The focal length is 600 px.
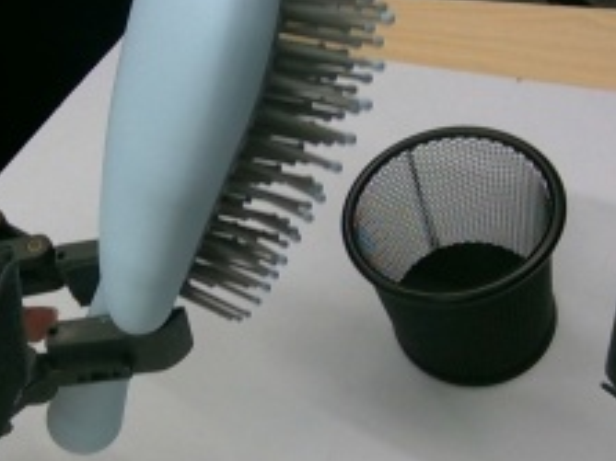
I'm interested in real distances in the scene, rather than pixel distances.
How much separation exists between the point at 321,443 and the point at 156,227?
0.674ft

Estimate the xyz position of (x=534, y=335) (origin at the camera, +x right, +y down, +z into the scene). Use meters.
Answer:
(0.104, 0.049, 0.288)

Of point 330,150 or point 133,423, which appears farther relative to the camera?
point 330,150

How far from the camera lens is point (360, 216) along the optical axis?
279 millimetres

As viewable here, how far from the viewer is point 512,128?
0.39 m

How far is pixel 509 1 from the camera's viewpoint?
1.42 metres

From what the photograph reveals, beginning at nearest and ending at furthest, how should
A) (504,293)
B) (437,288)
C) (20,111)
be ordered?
(504,293)
(437,288)
(20,111)

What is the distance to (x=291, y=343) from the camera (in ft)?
1.16

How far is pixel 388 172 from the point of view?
0.937 feet

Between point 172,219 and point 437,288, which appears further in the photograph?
point 437,288

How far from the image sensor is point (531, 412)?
294 mm

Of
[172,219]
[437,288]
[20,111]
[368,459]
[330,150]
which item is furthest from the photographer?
[20,111]

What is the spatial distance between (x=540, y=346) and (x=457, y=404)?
4.9cm

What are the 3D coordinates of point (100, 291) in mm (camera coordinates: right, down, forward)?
(-58, 17, 165)

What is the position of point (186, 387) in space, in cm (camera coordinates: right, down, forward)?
(-7.4, 9.5, 35.7)

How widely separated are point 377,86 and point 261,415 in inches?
9.93

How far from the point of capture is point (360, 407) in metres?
0.32

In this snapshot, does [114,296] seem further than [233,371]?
No

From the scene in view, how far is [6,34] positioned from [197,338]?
1039 mm

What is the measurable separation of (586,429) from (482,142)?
0.457 ft

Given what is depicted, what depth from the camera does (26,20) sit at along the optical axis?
1.17 meters

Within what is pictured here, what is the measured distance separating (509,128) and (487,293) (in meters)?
0.20

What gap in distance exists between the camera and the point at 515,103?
0.40m
